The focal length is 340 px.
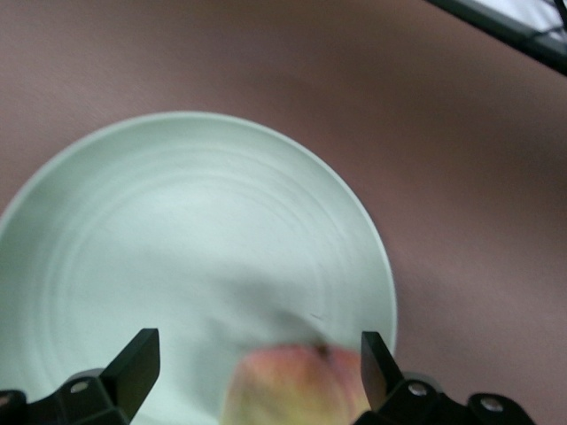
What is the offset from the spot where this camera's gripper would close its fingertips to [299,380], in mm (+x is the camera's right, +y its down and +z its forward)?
(19, 37, 33)

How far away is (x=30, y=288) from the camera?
0.194 m

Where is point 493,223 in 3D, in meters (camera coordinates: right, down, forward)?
(0.135, 0.006, 0.221)

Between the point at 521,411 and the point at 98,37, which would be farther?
the point at 98,37

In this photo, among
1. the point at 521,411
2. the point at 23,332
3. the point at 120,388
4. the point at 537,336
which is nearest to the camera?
the point at 521,411

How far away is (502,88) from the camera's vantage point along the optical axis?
0.728 feet

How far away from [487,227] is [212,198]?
0.177 metres

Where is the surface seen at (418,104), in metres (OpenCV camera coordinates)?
(0.085, -0.071, 0.219)

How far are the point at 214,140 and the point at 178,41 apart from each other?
0.072m

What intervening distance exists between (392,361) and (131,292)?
15.5 centimetres

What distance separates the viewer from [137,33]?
0.688 ft

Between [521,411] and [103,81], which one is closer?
[521,411]

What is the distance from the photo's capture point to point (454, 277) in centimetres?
21.8

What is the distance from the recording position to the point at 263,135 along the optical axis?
19.5 centimetres

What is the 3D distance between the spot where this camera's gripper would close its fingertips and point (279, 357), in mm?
50

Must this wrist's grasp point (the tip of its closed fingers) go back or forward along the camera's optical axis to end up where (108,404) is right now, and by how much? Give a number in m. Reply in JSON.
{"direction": "back", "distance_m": 0.065}

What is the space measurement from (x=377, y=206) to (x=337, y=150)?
0.145 ft

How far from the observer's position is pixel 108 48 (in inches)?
8.23

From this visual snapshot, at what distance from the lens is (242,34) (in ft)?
0.698

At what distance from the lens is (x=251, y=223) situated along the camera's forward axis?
209 millimetres

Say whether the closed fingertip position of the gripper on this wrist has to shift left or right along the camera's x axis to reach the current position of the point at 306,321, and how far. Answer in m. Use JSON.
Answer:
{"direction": "right", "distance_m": 0.023}

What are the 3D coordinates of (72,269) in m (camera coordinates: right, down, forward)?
(-0.126, 0.033, 0.200)

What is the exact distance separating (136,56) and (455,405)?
237 mm

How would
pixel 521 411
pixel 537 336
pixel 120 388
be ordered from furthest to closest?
pixel 537 336, pixel 120 388, pixel 521 411

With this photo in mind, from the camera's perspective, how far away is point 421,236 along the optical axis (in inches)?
8.60

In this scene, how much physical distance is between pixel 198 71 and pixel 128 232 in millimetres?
108

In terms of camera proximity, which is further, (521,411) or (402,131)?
(402,131)
